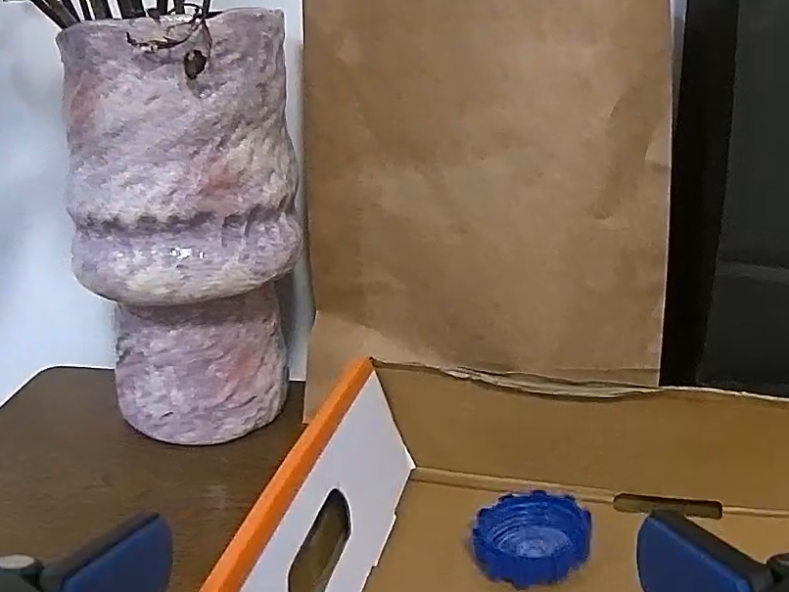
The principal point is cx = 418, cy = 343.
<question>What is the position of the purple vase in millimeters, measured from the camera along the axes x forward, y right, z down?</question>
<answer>(355, -111, -53)</answer>
